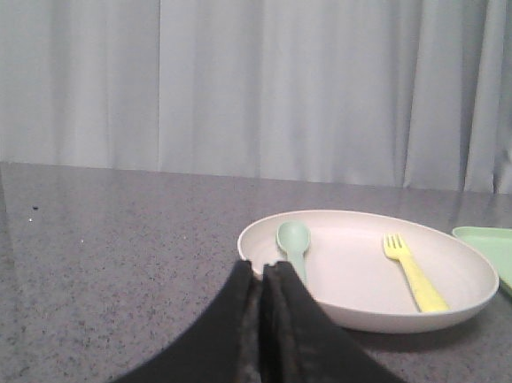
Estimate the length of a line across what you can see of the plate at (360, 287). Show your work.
Actual size ≈ 20.5 cm
Edge pixels: (238, 250), (494, 293)
Size in the image = √((494 - 238)² + (293 - 250)²) = 260 px
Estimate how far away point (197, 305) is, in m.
0.34
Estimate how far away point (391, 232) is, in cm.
48.3
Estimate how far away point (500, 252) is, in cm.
49.0
